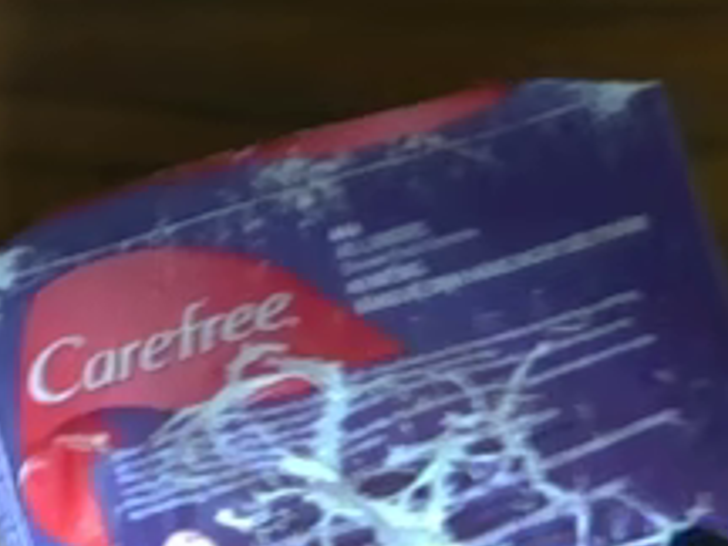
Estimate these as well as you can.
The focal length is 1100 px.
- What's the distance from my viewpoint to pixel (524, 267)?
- Approximately 0.177 m.
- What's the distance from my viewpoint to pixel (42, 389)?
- Approximately 0.155 m.
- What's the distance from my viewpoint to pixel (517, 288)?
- Approximately 0.176 m.
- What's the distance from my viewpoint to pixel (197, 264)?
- Approximately 0.163 m.
